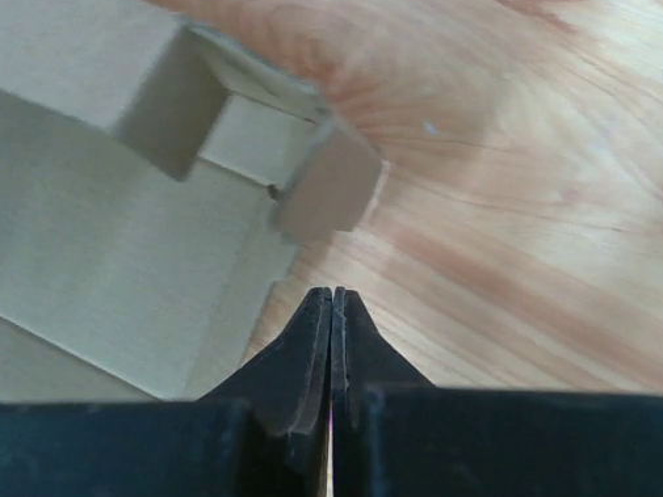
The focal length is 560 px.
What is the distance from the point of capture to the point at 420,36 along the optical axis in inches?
6.21

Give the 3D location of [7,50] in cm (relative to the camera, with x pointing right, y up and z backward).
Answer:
(-5.9, 3.6, -10.2)

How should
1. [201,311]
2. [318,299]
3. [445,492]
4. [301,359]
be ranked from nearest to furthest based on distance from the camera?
1. [445,492]
2. [301,359]
3. [318,299]
4. [201,311]

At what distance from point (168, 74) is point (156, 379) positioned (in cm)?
12.4

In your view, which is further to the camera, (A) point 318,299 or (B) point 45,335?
(B) point 45,335

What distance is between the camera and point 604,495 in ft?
0.10

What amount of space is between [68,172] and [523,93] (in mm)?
155

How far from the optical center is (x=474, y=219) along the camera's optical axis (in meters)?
0.17

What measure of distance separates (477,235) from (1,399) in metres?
0.17

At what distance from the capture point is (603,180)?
153 mm

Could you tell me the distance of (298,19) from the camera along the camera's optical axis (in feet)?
0.55

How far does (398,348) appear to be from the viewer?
18.5 centimetres

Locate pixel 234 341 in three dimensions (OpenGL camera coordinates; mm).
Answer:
(-33, -32, -193)

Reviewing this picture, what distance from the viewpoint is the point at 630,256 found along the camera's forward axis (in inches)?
6.12

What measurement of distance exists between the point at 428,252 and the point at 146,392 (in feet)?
0.35

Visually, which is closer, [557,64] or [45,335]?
[557,64]

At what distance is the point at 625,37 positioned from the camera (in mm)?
142

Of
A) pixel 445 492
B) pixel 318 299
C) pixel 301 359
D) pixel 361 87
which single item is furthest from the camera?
pixel 361 87

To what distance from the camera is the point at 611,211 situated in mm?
154

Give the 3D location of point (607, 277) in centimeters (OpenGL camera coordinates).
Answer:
(7.8, -0.8, -15.9)

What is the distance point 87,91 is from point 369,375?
0.07 m

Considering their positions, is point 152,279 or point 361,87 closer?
point 361,87
